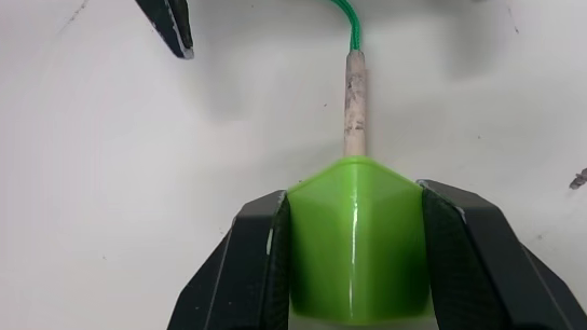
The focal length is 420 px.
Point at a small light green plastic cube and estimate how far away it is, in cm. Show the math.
Pixel: (355, 238)
Endpoints: (356, 155), (361, 325)
Apparent size = sqrt((361 - 356)^2 + (325 - 155)^2) = 170 px
Actual size ≈ 3.3 cm
Depth = focal length * actual size / apparent size = 420 * 3.3 / 170 = 8.2 cm
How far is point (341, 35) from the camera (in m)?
0.119
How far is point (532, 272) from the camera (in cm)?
6.3
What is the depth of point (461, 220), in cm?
7.1
